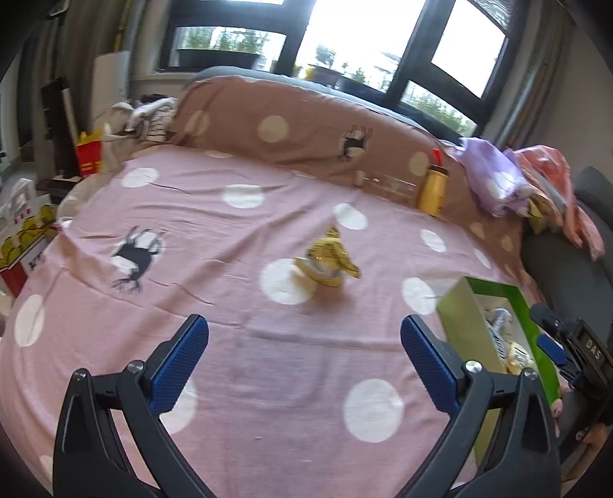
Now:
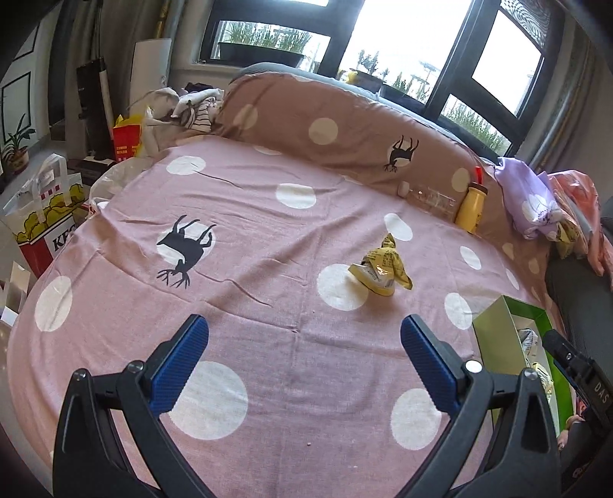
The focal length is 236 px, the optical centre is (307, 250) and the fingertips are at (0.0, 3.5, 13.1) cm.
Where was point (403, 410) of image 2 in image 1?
[357, 402]
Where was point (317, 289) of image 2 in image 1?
[261, 285]
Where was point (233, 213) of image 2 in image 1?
[181, 219]
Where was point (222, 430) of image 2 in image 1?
[175, 425]
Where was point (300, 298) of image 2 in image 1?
[244, 295]
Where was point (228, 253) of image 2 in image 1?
[175, 258]
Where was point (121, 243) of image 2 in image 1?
[81, 258]
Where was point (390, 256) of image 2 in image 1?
[331, 247]
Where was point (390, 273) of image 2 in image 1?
[332, 263]
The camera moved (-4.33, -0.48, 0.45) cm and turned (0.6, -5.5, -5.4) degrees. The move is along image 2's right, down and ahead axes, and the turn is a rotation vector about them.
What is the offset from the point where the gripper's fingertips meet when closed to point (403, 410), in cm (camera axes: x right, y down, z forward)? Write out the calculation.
Match in image 1: (357, 402)
Lens distortion: too large to triangulate
Estimated depth ≈ 18.4 cm
Right of the camera ≈ 9.7 cm
Down from the camera ≈ 16.3 cm
Offset = (right, down, depth) - fingertips = (9.7, 16.3, 18.4) - (0.0, 3.5, 13.1) = (9.7, 12.8, 5.3) cm
Would closing now pinch that exact spot? no
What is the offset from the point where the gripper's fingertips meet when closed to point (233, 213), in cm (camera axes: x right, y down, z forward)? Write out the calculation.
Match in image 1: (181, 219)
Lens distortion: too large to triangulate
Estimated depth ≈ 31.1 cm
Right of the camera ≈ -10.3 cm
Down from the camera ≈ -5.2 cm
Offset = (right, down, depth) - fingertips = (-10.3, -5.2, 31.1) - (0.0, 3.5, 13.1) = (-10.3, -8.7, 18.0) cm
Would closing now pinch that exact spot? no
